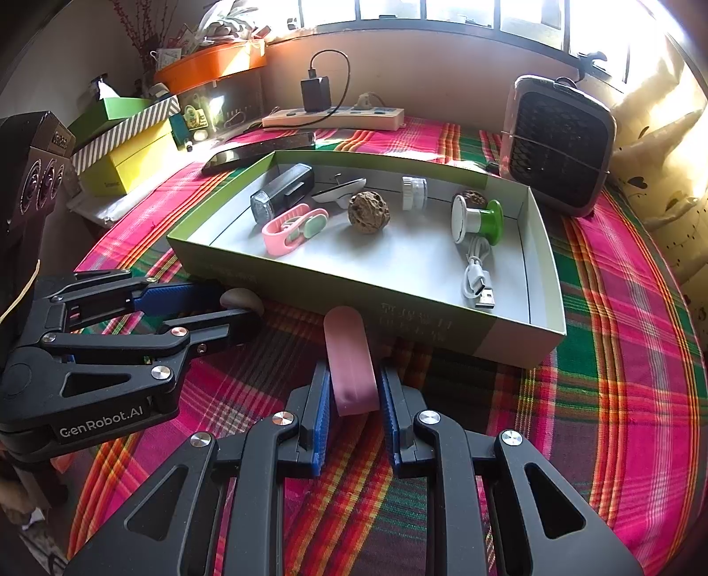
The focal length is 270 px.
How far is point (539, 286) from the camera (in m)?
0.135
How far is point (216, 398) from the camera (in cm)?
12.3
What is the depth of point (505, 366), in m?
0.124
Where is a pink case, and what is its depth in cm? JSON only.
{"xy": [355, 388], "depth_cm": 10.4}
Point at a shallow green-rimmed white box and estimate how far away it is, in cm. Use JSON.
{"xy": [402, 274], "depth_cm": 16.7}
